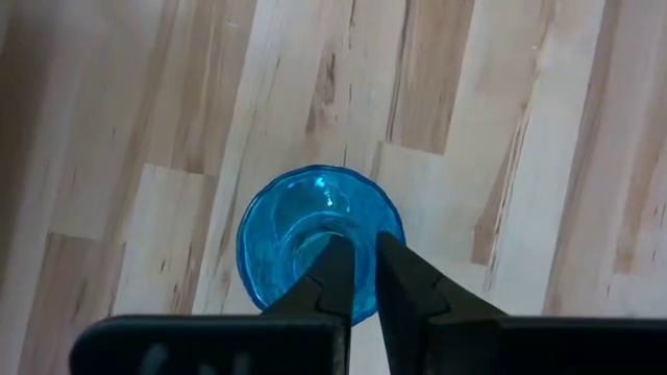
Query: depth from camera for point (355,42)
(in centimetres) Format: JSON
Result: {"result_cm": 20.1}
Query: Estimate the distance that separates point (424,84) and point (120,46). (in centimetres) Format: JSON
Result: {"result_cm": 17.8}
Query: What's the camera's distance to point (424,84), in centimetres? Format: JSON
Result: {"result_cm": 20.5}
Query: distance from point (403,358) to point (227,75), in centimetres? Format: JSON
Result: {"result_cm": 17.8}
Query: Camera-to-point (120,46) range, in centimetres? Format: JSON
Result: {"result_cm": 18.9}
